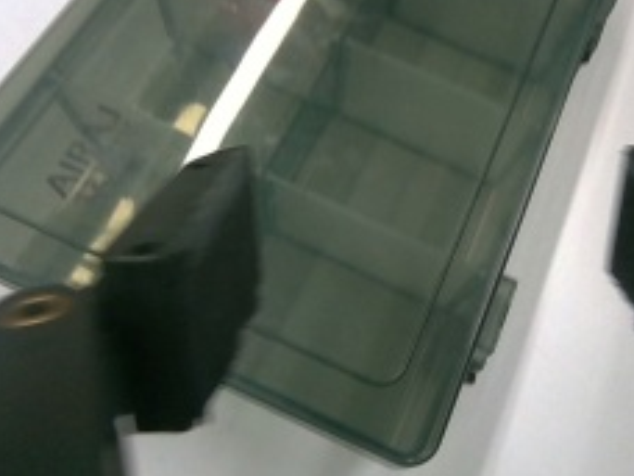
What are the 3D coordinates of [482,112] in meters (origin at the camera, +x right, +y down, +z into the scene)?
(0.049, -0.037, 0.171)

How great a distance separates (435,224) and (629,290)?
0.105 metres

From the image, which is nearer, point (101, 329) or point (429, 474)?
point (101, 329)

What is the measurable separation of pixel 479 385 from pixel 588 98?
118 mm

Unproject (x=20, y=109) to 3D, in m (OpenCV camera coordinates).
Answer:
(-0.074, -0.033, 0.162)

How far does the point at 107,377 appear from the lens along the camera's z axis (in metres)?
0.071

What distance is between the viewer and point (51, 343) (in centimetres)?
7.1

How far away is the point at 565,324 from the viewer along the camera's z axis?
7.46 inches

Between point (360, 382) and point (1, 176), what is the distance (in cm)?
11.0

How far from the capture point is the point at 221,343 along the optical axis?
0.286 ft

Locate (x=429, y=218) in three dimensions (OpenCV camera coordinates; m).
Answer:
(0.038, -0.007, 0.199)

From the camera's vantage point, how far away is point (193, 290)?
7.7 cm

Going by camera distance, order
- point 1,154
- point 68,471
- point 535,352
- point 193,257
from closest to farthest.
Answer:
1. point 68,471
2. point 193,257
3. point 1,154
4. point 535,352

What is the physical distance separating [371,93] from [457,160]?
3.7cm

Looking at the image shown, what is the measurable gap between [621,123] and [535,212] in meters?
0.054

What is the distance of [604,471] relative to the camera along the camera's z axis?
0.573ft

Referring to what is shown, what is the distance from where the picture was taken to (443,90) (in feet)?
0.563

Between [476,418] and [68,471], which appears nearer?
[68,471]

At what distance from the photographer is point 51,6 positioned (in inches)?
8.84

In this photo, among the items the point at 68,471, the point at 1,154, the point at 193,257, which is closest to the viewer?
the point at 68,471

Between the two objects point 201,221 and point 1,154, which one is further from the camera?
point 1,154

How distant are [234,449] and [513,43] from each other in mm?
159

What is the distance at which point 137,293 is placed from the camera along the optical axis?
76 mm
